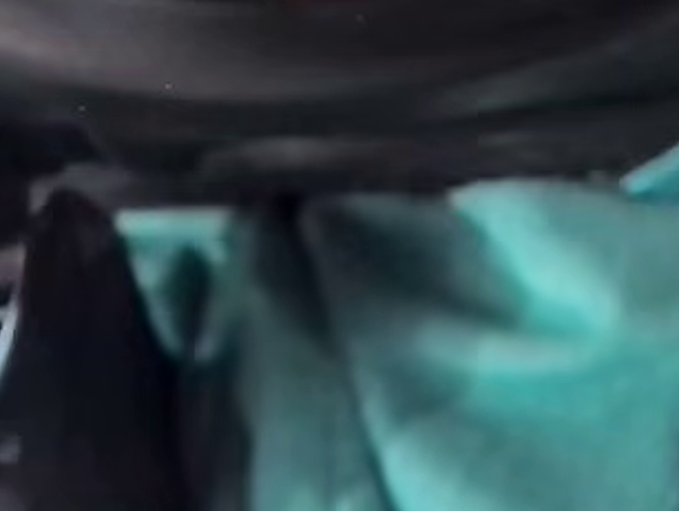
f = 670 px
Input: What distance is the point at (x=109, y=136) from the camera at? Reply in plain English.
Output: I'd estimate 6.0 cm.
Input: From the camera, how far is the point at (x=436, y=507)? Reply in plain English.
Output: Looks like 6.4 cm.
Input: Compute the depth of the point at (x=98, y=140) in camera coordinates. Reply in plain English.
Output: Depth: 6.1 cm.
